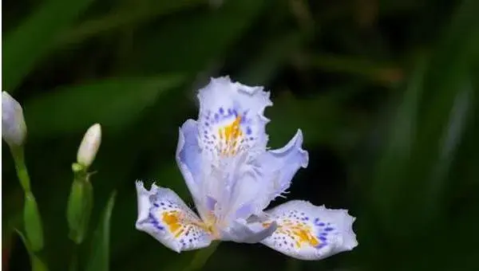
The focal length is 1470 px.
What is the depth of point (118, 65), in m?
0.527
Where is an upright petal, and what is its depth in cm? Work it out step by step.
Pixel: (227, 141)
Edge pixels: (215, 213), (235, 82)
Span in pixels = √((235 - 215)² + (213 - 82)²) = 133 px
Real span ≈ 3.4 cm
Distance from the camera = focal length × real span / span in pixels = 1470 × 3.4 / 133 = 37.6 cm
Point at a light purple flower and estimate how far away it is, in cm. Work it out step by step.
Pixel: (239, 183)
Edge pixels: (178, 142), (338, 252)
Span in pixels = √((338 - 178)² + (252 - 142)²) = 194 px
Real span ≈ 4.8 cm
Distance from the camera = focal length × real span / span in pixels = 1470 × 4.8 / 194 = 36.4 cm
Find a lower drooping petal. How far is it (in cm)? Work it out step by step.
Pixel: (310, 230)
Edge pixels: (267, 224), (355, 235)
Span in pixels = √((355 - 267)² + (235 - 224)²) = 89 px
Real span ≈ 2.2 cm
Distance from the camera = focal length × real span / span in pixels = 1470 × 2.2 / 89 = 36.3 cm
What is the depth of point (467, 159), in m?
0.488
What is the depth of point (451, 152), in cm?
47.8
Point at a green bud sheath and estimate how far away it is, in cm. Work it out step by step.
Pixel: (80, 207)
Edge pixels: (77, 243), (82, 172)
Span in pixels = √((82 - 77)² + (243 - 172)²) = 71 px
Real span ≈ 1.7 cm
Distance from the camera = focal length × real span / span in pixels = 1470 × 1.7 / 71 = 35.2 cm
